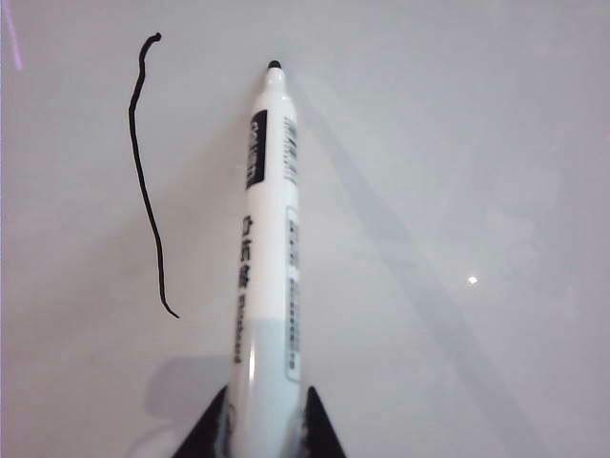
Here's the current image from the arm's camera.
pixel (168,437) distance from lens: 27.3 cm
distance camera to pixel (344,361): 20.7 cm
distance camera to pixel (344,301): 19.3 cm
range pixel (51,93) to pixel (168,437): 20.9 cm
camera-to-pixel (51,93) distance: 19.5 cm
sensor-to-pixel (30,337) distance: 27.1 cm
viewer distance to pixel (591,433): 18.4 cm
